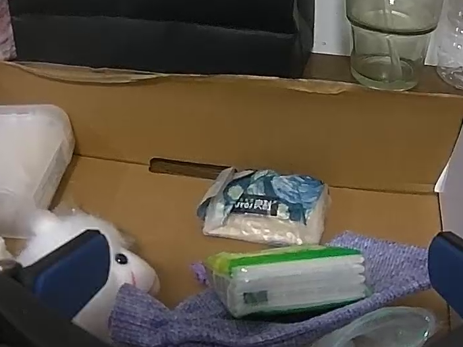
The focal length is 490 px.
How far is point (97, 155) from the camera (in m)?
0.322
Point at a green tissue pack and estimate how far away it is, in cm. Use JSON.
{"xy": [294, 274], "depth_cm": 16.1}
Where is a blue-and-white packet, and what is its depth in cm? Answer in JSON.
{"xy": [265, 204], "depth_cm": 25.9}
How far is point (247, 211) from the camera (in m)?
0.258
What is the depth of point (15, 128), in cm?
28.0
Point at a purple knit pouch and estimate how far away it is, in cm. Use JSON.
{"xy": [229, 323], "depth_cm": 16.0}
